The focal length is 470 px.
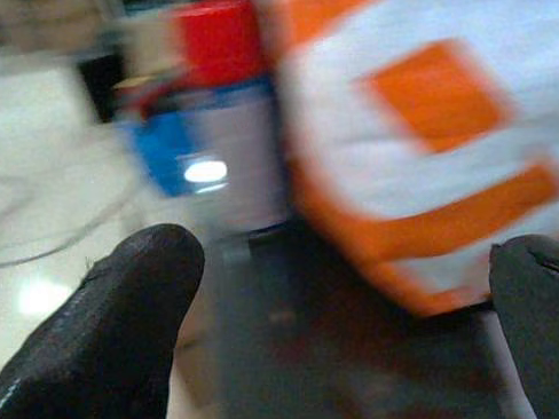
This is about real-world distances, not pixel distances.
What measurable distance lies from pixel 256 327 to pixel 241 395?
2.15 inches

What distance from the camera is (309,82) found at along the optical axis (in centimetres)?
28.5

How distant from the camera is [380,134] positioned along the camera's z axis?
0.866ft

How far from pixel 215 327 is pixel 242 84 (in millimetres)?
186

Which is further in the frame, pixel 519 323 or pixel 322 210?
pixel 322 210

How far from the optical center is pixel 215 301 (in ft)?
1.245

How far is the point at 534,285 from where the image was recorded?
0.079 m

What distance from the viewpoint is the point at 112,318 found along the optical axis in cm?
6.8

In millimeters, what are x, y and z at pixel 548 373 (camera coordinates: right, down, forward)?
(46, 28, 76)

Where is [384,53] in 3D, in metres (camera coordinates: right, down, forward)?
(0.055, -0.081, 0.241)

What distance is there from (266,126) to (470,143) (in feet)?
0.566

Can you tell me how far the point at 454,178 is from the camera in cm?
26.3

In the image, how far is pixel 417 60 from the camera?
9.35 inches

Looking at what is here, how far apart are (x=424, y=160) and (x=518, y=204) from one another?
6.6cm

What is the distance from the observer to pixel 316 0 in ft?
0.842

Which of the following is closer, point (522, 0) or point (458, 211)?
point (522, 0)
